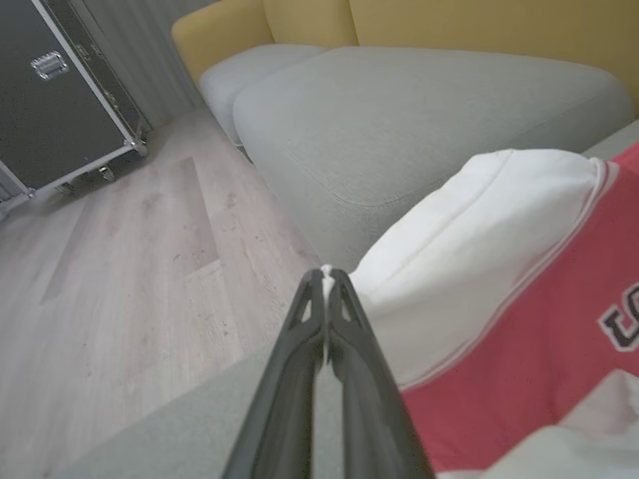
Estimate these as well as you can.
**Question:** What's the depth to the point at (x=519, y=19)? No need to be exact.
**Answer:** 0.69 metres

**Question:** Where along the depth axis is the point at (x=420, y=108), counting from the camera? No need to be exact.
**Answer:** 0.57 metres

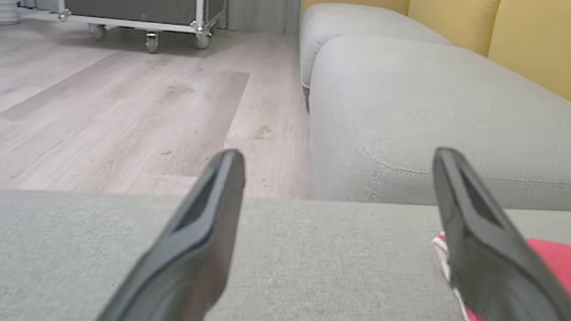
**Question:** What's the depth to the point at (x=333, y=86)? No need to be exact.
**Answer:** 1.10 metres

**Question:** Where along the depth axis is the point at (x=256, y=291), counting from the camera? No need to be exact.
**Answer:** 0.31 metres

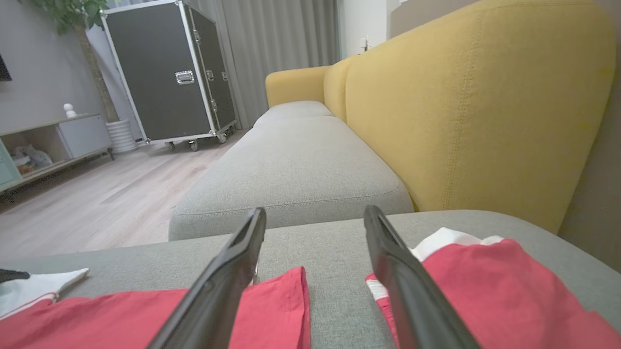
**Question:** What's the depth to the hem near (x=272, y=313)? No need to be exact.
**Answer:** 0.20 metres

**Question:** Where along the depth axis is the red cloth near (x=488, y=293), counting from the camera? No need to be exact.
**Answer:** 0.16 metres

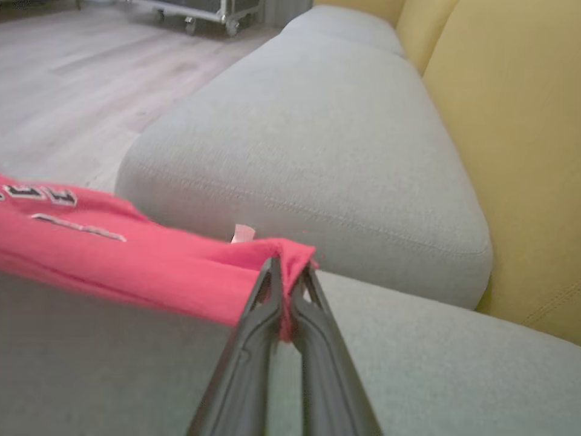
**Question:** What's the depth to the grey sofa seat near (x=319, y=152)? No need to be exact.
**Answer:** 0.44 metres

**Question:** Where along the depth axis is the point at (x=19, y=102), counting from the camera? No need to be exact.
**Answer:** 1.10 metres

